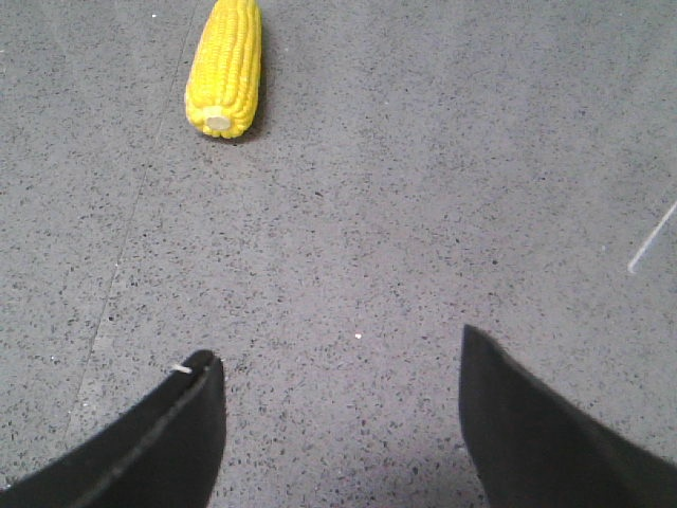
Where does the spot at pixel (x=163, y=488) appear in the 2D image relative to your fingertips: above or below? below
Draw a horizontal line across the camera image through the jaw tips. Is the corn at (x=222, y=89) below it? no
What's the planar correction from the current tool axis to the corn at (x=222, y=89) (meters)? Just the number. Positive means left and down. (0.084, -0.042)
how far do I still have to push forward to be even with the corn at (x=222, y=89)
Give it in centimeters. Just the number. 28.3
